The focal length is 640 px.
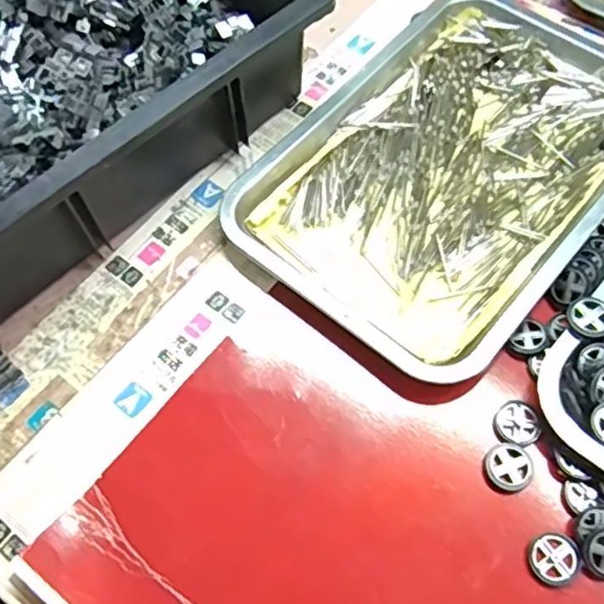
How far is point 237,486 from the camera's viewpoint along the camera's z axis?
1.213 feet

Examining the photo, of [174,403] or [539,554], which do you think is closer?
[539,554]

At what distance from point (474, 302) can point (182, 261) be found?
0.203m

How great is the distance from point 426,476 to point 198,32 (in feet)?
1.224

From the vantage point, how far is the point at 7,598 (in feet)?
1.151

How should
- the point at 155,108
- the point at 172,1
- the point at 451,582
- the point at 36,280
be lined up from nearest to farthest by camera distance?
1. the point at 451,582
2. the point at 155,108
3. the point at 36,280
4. the point at 172,1

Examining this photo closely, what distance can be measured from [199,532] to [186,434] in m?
0.058

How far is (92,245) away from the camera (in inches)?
17.96

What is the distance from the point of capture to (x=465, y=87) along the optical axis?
1.672 ft

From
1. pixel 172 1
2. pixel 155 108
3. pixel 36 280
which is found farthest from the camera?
pixel 172 1

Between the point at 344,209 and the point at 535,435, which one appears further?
the point at 344,209

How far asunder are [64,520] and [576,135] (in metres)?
0.438

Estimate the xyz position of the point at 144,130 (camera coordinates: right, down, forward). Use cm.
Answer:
(-9.5, -10.3, 39.4)

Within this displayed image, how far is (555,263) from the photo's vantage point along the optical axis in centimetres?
41.2

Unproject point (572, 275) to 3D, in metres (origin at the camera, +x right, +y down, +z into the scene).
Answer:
(0.175, -0.017, 0.412)

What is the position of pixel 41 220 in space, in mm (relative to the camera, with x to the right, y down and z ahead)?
(-157, -49, 392)

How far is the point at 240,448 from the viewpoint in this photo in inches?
14.95

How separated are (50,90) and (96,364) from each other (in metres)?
0.213

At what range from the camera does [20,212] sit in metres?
0.366

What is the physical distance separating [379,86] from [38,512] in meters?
0.391

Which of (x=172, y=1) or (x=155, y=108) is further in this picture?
(x=172, y=1)

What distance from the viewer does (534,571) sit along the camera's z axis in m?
0.341

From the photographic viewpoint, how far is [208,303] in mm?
435
